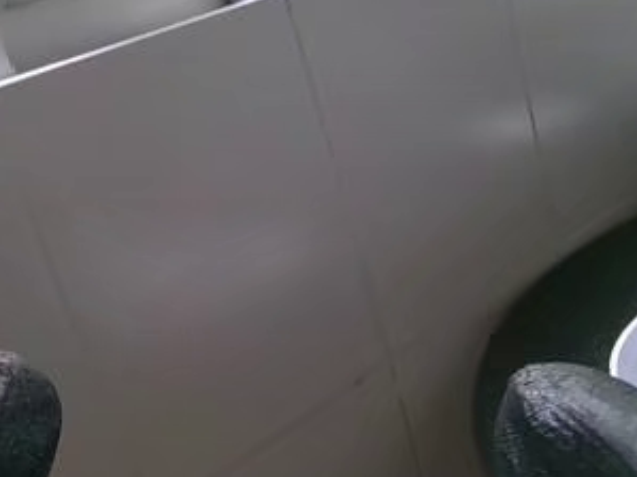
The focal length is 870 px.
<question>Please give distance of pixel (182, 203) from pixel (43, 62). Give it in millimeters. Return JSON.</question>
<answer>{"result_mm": 117}</answer>
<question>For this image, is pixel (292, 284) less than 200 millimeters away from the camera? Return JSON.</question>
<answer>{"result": false}</answer>
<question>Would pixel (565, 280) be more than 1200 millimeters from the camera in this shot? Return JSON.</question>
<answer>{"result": false}</answer>
